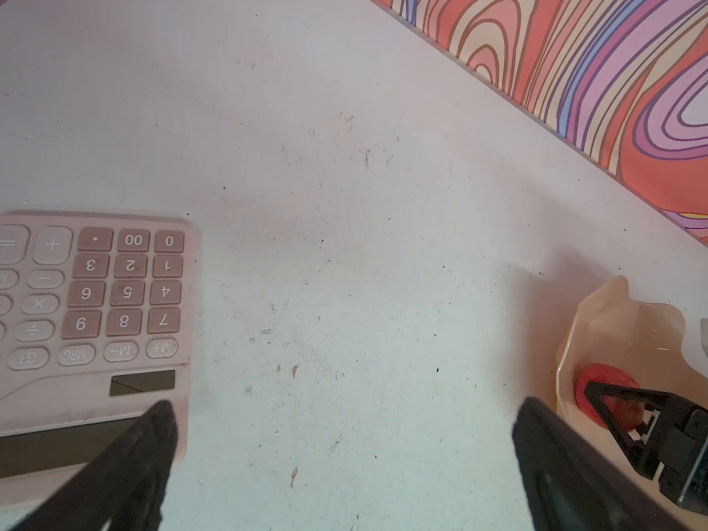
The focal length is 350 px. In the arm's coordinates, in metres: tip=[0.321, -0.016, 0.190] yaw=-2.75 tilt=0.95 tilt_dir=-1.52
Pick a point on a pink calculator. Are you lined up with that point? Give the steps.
Pink calculator: at (69, 335)
Where the gripper would land if it went straight down: (231, 400)
Gap right in the image: about -0.097 m
Gap up in the image: about 0.035 m
Image right, in the arm's axes = (cos(yaw), sin(yaw)) = (cos(-2.75), sin(-2.75)) = (-0.924, -0.382)
Image up, in the arm's axes = (-sin(yaw), cos(yaw)) = (0.382, -0.924)
Move = gap right * image right + gap up * image up = -0.097 * (-0.924, -0.382) + 0.035 * (0.382, -0.924) = (0.103, 0.005) m
Goal = tip + move = (0.321, -0.016) + (0.103, 0.005) = (0.424, -0.011) m
Length of the move = sqrt(0.103^2 + 0.005^2) = 0.103 m
Lined up (within 0.02 m)? 0.103 >= 0.02, so no
